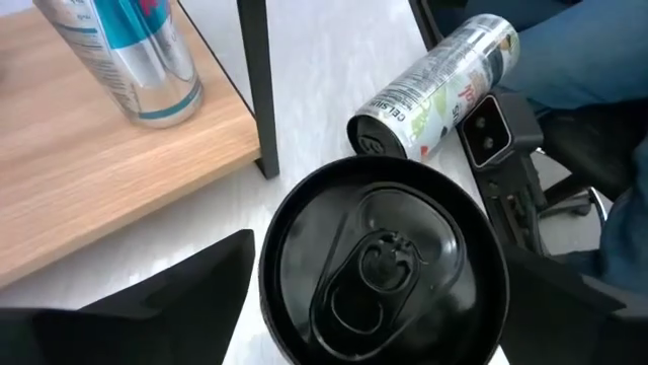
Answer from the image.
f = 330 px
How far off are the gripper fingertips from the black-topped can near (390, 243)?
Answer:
3.6 centimeters
